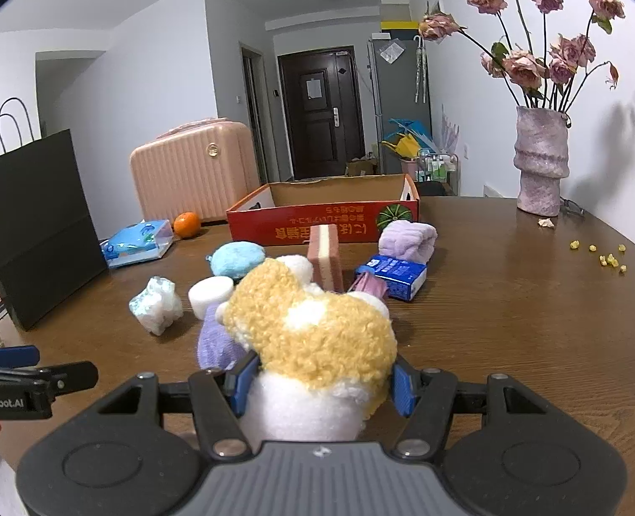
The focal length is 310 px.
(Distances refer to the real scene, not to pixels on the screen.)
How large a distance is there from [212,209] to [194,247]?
0.455 ft

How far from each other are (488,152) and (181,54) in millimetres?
2817

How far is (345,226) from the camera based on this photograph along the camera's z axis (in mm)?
505

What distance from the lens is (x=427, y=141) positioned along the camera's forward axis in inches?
88.27

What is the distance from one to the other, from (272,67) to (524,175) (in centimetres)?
462.1

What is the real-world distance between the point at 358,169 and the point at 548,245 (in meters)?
4.073

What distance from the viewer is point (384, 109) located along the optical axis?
2.820 metres

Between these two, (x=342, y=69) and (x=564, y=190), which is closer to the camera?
(x=564, y=190)

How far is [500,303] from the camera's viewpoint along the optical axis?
12.45 inches

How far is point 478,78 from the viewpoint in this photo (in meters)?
1.309

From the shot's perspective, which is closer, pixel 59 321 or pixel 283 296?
pixel 283 296

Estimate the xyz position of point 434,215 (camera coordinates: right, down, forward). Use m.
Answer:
(0.237, -0.089, 0.603)

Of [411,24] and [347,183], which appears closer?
[347,183]

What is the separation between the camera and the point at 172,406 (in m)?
0.084

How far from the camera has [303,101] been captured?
4503mm

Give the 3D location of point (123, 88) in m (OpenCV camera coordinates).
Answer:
(-2.104, -1.898, 2.553)

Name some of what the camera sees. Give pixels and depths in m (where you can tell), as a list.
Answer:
- worktop [510,314]: 0.295 m
- lilac rolled cloth [406,238]: 0.380 m
- plush toy [310,327]: 0.116 m
- small blue packet [393,275]
- red cardboard box [322,218]
- pink sponge block [324,256]: 0.319 m

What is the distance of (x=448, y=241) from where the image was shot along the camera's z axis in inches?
19.13
